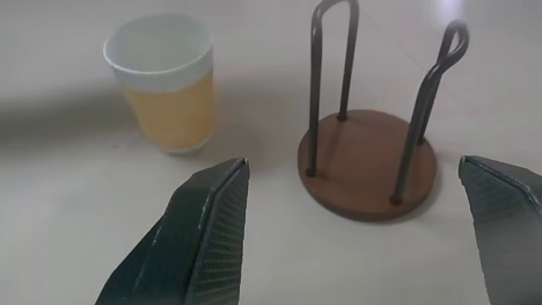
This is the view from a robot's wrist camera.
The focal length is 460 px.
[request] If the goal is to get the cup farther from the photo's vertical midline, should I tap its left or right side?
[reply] right
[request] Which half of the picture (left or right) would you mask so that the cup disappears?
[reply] left
